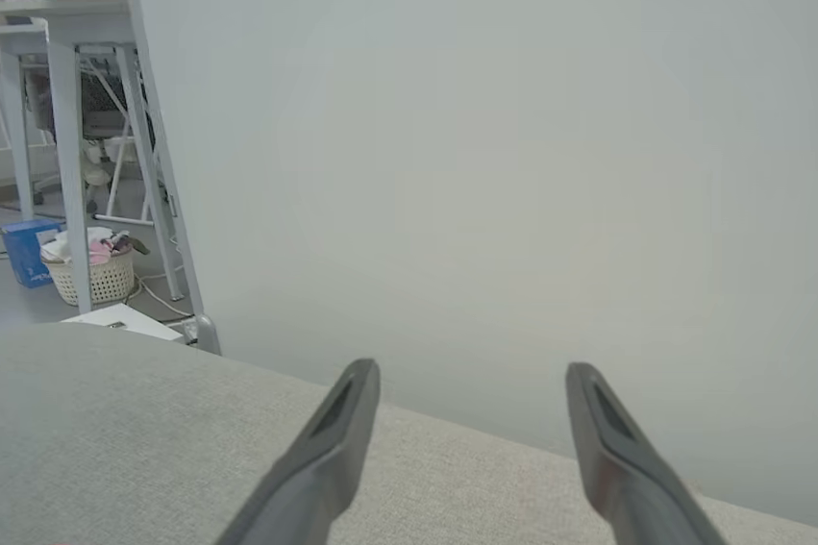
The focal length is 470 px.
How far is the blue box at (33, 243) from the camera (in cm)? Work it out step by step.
Actual size ≈ 21.7 cm
Edge pixels: (28, 221), (44, 283)
Apparent size = sqrt((44 - 28)^2 + (283 - 221)^2) = 64 px
Distance = focal length * actual size / apparent size = 470 * 21.7 / 64 = 159.4 cm
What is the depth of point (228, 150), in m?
0.676
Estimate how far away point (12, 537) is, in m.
0.293
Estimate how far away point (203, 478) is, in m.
0.348
